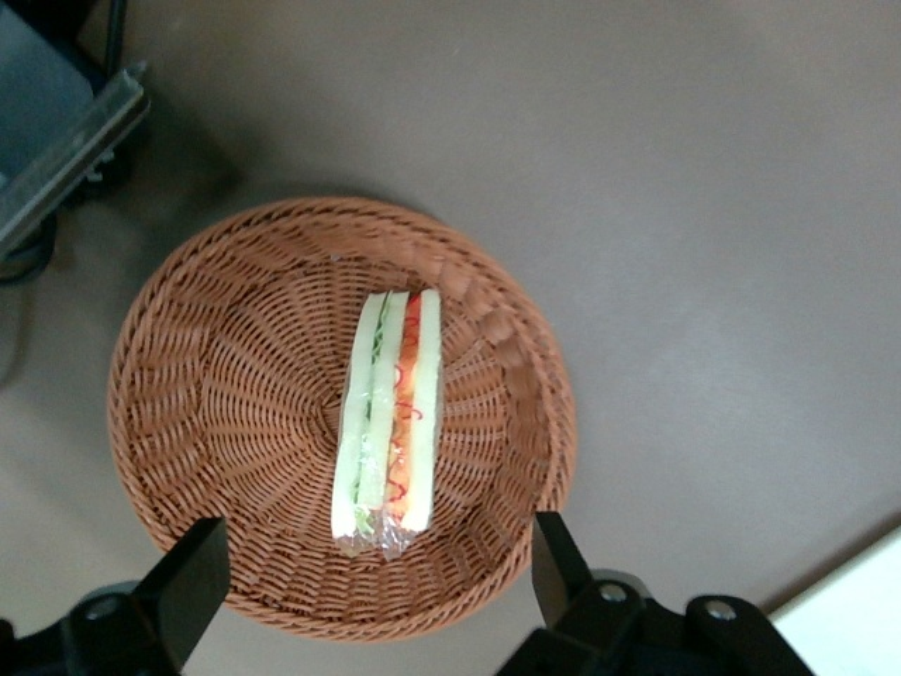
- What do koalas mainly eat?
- Eucalyptus leaves
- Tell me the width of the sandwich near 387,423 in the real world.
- Roughly 5.3cm
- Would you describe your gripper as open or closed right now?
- Open
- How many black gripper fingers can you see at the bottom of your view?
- You can see two black gripper fingers.
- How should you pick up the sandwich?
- Gently, without squashing it
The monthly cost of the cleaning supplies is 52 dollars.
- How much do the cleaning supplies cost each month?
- The cleaning supplies cost 52 dollars each month.
